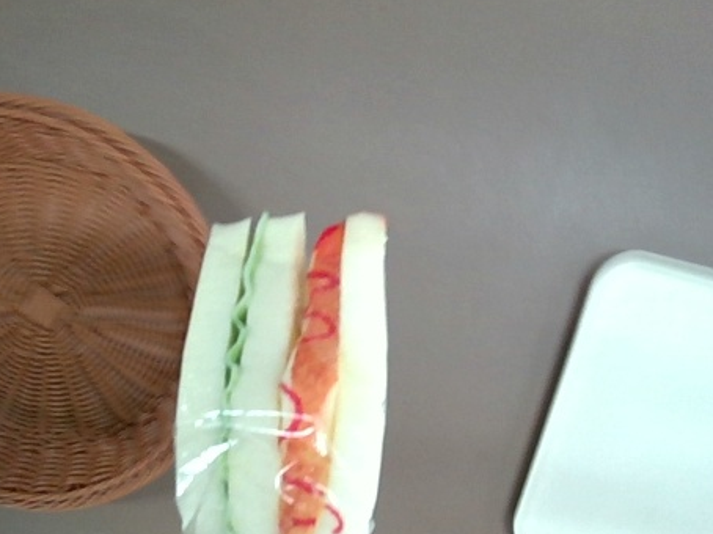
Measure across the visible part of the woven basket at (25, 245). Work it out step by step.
Real size ~ 28.9 cm
Edge pixels: (28, 98), (28, 508)
Size in the image = 508 - 98 = 410 px
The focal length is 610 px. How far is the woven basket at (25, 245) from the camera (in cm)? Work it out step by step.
Distance from the camera = focal length * real size / size in the image = 610 * 28.9 / 410 = 43.0 cm
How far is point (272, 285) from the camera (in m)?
0.153
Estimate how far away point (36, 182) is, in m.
0.437
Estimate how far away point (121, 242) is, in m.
0.448
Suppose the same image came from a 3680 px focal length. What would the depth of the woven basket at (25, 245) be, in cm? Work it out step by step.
Distance from the camera = focal length * real size / size in the image = 3680 * 28.9 / 410 = 259.4 cm
